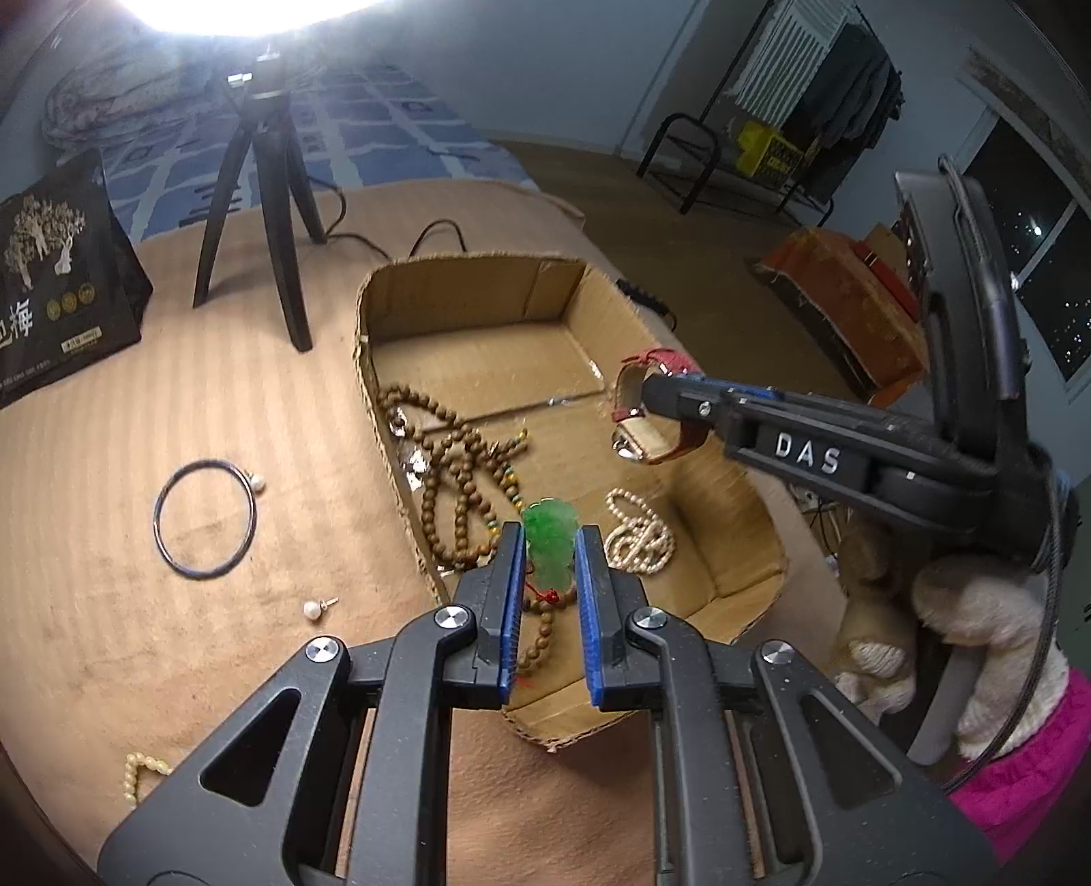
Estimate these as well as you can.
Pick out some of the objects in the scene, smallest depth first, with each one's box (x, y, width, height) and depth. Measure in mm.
green jade pendant: [522, 498, 58, 96]; 117 mm
black tripod: [194, 53, 133, 299]; 156 mm
white pearl bracelet: [605, 488, 71, 87]; 230 mm
brown bead necklace: [379, 384, 197, 291]; 233 mm
cardboard box: [356, 255, 430, 493]; 298 mm
yellow box: [736, 121, 67, 66]; 1474 mm
clothes rack: [637, 0, 239, 227]; 1527 mm

